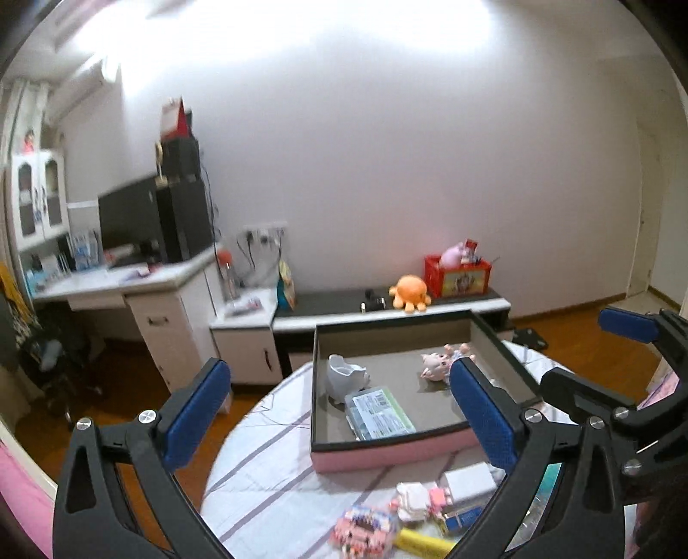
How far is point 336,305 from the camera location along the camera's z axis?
128.3 cm

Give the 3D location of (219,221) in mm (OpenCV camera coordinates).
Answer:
(-638, -331, 1302)

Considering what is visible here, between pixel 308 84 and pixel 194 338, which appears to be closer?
pixel 194 338

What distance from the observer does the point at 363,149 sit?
3.942 feet

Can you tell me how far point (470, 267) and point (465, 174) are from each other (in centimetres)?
51.9

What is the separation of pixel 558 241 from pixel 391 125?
1.434m

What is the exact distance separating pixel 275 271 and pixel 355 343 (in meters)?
1.046

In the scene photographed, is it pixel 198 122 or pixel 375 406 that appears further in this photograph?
pixel 198 122

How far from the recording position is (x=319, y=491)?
0.211 metres

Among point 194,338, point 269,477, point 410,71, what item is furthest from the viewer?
point 410,71

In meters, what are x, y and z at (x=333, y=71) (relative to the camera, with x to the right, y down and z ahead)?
(-0.022, -1.083, 1.037)

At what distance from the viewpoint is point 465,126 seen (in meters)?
1.151

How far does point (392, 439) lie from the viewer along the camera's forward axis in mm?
219

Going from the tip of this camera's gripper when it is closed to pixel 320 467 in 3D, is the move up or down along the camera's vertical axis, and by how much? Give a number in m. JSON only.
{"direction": "down", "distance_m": 0.160}

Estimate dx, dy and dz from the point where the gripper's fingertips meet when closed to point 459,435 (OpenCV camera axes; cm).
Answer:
(12.8, 12.6, 9.3)

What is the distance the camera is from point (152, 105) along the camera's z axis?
1.007m

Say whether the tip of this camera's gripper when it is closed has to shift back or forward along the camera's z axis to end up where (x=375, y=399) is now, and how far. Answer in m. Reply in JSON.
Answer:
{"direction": "forward", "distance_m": 0.165}

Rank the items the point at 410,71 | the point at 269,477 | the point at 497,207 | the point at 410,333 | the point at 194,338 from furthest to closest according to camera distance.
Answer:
the point at 497,207, the point at 410,71, the point at 194,338, the point at 410,333, the point at 269,477

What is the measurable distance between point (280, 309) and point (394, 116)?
114.6 centimetres

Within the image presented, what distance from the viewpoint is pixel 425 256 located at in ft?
4.647

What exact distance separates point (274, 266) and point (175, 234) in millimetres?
562

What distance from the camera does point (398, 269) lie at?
1.438 m

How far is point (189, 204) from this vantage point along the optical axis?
3.419ft

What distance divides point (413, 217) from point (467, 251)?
366mm

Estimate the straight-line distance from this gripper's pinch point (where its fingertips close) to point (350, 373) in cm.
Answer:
22.2

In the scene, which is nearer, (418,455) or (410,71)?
(418,455)

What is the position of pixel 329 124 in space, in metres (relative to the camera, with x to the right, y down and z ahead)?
(-0.043, -0.786, 1.149)
